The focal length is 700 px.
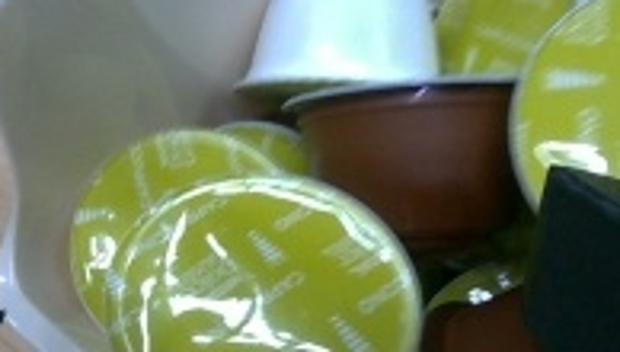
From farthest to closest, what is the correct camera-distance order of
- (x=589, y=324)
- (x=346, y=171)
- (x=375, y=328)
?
1. (x=346, y=171)
2. (x=375, y=328)
3. (x=589, y=324)

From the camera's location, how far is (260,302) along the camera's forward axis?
11.9 centimetres

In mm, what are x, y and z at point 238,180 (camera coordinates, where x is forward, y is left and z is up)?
(133, 14, -1)

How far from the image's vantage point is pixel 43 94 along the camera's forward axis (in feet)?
0.416

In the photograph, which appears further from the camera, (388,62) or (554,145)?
(388,62)

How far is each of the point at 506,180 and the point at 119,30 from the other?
79 millimetres

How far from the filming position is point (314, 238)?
12.6 centimetres

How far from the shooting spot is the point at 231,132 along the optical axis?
0.556 ft

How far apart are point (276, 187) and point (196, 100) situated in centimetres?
4.8

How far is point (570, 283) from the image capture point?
0.297ft

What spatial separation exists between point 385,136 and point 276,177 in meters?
0.022

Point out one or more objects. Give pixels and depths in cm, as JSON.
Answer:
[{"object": "lime-foil-lidded coffee capsule", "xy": [260, 308], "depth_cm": 11.8}]

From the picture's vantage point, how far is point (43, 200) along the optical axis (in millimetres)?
141

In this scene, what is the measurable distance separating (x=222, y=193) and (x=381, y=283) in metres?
0.034

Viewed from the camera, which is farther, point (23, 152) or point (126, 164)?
point (126, 164)

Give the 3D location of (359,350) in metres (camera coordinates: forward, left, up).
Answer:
(0.116, -0.008, -0.028)

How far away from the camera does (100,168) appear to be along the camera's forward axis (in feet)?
0.499

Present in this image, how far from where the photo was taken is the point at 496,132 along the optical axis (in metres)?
0.132
